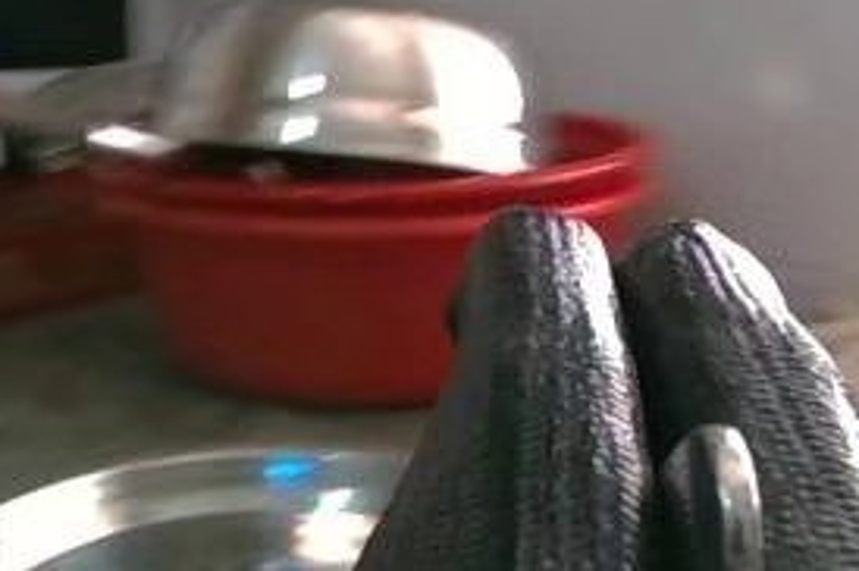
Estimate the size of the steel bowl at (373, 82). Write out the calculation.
Actual size: about 17.7 cm
Edge pixels: (168, 62), (526, 98)
Size in the image = sqrt((526 - 168)^2 + (98 - 62)^2) = 360 px
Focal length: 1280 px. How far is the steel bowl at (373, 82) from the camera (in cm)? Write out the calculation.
Depth = focal length * actual size / size in the image = 1280 * 17.7 / 360 = 62.9 cm
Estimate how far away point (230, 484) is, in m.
0.354
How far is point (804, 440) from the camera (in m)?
0.067
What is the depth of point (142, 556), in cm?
33.6
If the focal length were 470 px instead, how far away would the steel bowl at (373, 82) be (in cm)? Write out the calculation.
Depth = focal length * actual size / size in the image = 470 * 17.7 / 360 = 23.1 cm
